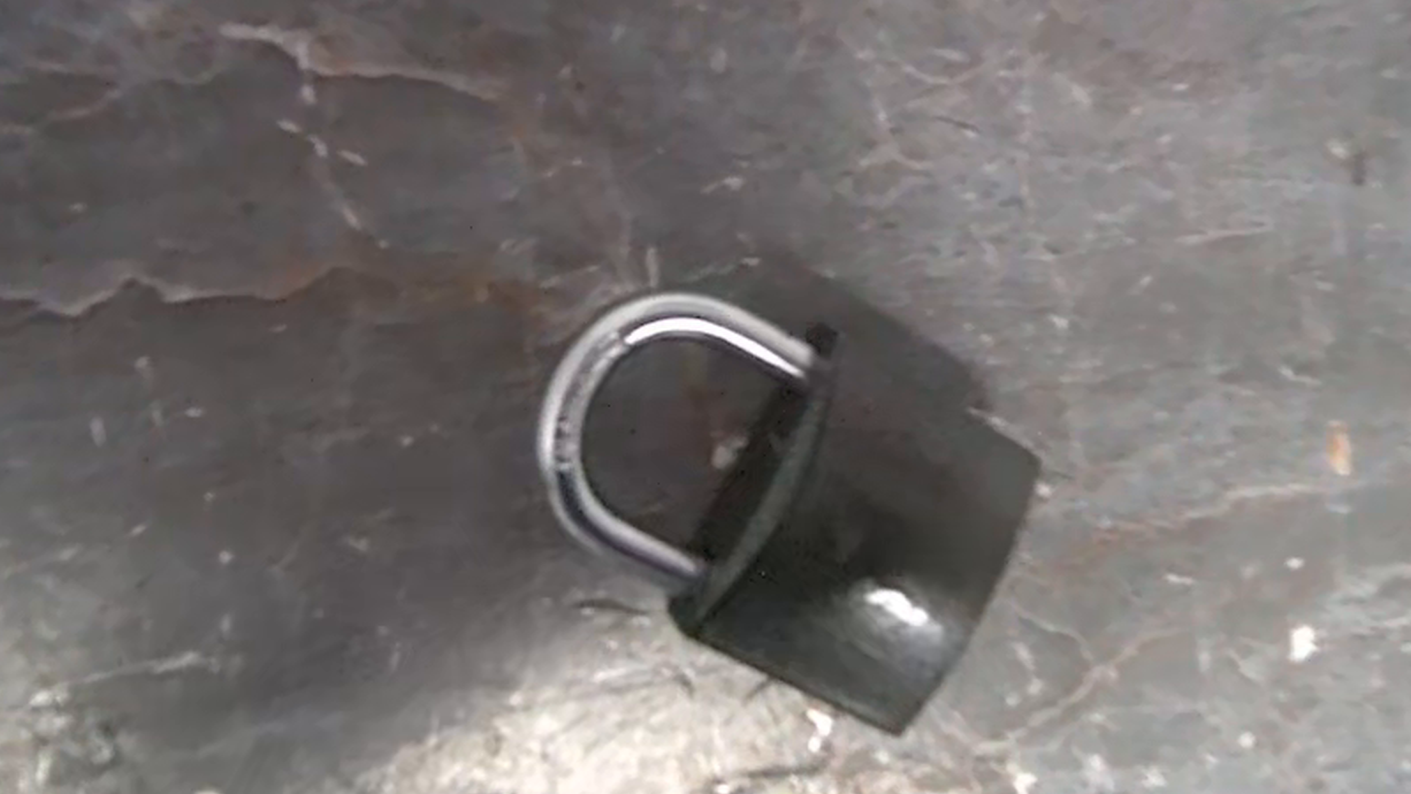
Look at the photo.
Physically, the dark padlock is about 0.049 m in length.
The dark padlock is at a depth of 0.117 m.
